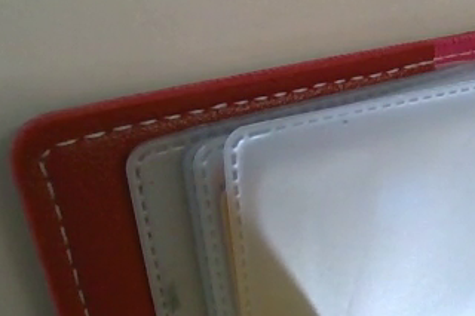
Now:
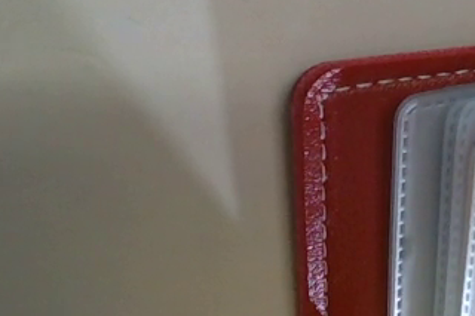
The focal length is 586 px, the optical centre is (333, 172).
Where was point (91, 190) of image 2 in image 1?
out of view
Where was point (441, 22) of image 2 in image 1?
[214, 48]
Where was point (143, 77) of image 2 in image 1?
out of view
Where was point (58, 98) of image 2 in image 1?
out of view
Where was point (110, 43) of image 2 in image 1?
out of view
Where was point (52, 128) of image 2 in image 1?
out of view
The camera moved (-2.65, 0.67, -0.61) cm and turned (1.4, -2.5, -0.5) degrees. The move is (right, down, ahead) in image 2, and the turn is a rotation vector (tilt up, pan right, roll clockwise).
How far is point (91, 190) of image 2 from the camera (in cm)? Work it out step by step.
Match in image 1: out of view, so can't triangulate
Depth by eye ≈ 6.7 cm
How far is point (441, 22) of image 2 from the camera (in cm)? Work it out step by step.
Match in image 1: (214, 48)
Lens distortion: small
With the camera's turn undone = (214, 48) rotated by (-1.4, 2.5, 0.5) degrees = (242, 63)
Disparity in x = 242 - 441 = -199 px
Pixels from centre = 242 - 333 = -91 px
Depth = (focal length * move right - pixels from centre * move ahead) / disparity = (586 * (-2.65) - (-91) * (-0.61)) / (-199) = (-1552.9 - 55.51) / (-199) = -1608.41 / (-199) = 8.1 cm
